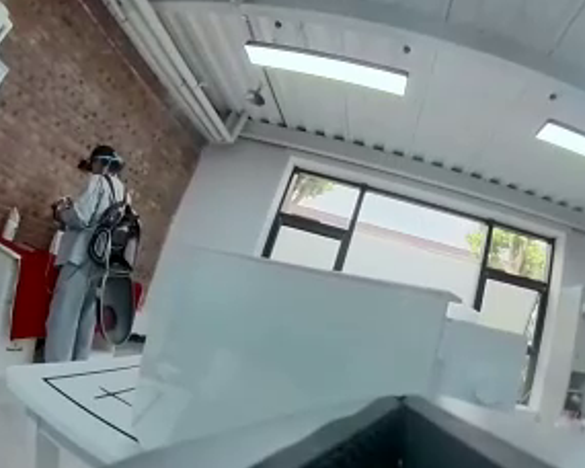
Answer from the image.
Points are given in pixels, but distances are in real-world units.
point-to-point distance the spot at pixel (304, 198)–the spot at pixel (471, 335): 3.50m
the spot at pixel (249, 189) z-depth: 3.62m
further back: the spot at pixel (471, 335) or the spot at pixel (579, 226): The spot at pixel (579, 226)
line length the spot at pixel (464, 228) to the spot at pixel (216, 177): 3.00m
distance from camera to the spot at pixel (304, 198): 3.75m
the spot at pixel (216, 177) depth: 3.73m
